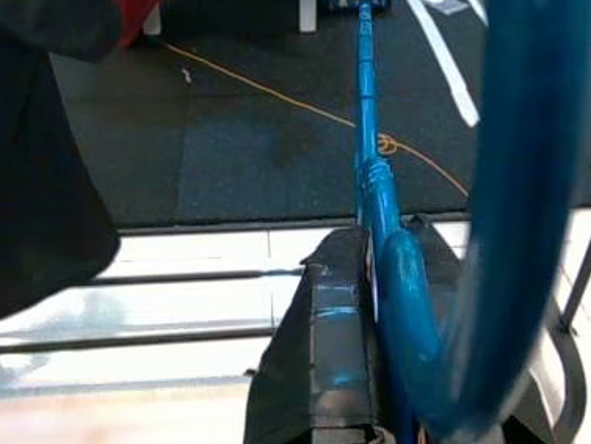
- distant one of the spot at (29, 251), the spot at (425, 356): The spot at (29, 251).
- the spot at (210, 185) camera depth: 127.3 centimeters.
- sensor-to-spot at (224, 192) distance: 126.1 centimeters.
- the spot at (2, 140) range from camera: 68.7 centimeters.
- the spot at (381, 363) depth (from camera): 7.1 centimeters.
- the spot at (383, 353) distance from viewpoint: 7.1 centimeters.
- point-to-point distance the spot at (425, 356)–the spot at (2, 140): 71.2 centimeters.
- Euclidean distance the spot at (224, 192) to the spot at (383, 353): 120.1 centimeters.
